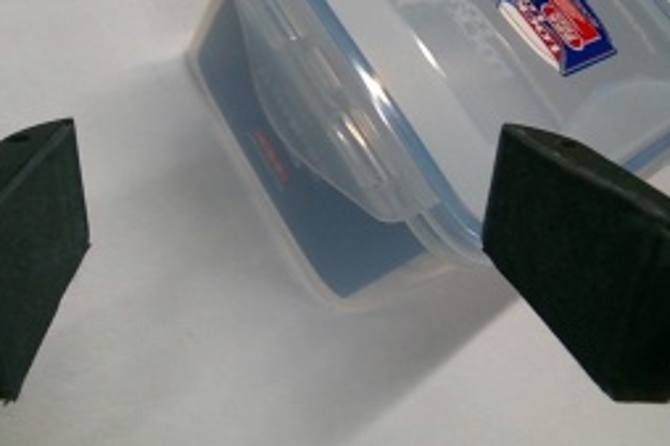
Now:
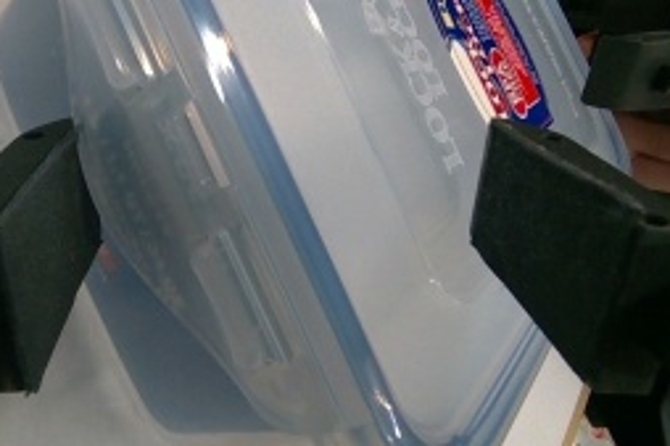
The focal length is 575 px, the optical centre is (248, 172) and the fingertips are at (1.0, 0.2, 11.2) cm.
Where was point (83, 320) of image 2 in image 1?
[258, 211]
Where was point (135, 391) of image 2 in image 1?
[311, 268]
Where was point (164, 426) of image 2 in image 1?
[337, 293]
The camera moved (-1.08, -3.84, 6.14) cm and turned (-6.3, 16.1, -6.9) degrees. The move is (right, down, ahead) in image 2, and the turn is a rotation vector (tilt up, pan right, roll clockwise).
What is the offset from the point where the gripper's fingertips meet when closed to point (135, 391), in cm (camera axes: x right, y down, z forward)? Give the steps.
Match in image 1: (311, 268)
Lens distortion: small
Without the rotation = (311, 268) rotated by (6.3, -16.1, 6.9) degrees = (140, 201)
Shift in y = 201 − 391 = -190 px
Pixels from centre = 201 − 172 = 29 px
Depth = (focal length × move down − pixels from centre × move ahead) / shift = (575 × (-3.84) − 29 × 6.14) / (-190) = (-2208 − 178.06) / (-190) = -2386.06 / (-190) = 12.6 cm
Right of the camera = (x − centre x) × depth / focal length = (135 − 248) × 12.6 / 575 = -2.5 cm
Down from the camera = (y − centre y) × depth / focal length = (391 − 172) × 12.6 / 575 = 4.8 cm
Offset = (right, down, depth) − fingertips = (-2.5, 4.8, 12.6) − (1.0, 0.2, 11.2) = (-3.5, 4.6, 1.4) cm
Would closing now pinch that exact spot? no
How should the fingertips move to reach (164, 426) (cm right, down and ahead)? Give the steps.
Match in image 1: (337, 293)
Lens distortion: small
Without the rotation = (337, 293) rotated by (6.3, -16.1, 6.9) degrees = (163, 228)
Shift in y = 228 − 426 = -198 px
Pixels from centre = 228 − 172 = 56 px
Depth = (focal length × move down − pixels from centre × move ahead) / shift = (575 × (-3.84) − 56 × 6.14) / (-198) = (-2208 − 343.84) / (-198) = -2551.84 / (-198) = 12.9 cm
Right of the camera = (x − centre x) × depth / focal length = (164 − 248) × 12.9 / 575 = -1.9 cm
Down from the camera = (y − centre y) × depth / focal length = (426 − 172) × 12.9 / 575 = 5.7 cm
Offset = (right, down, depth) − fingertips = (-1.9, 5.7, 12.9) − (1.0, 0.2, 11.2) = (-2.9, 5.5, 1.7) cm
Would closing now pinch that exact spot? no
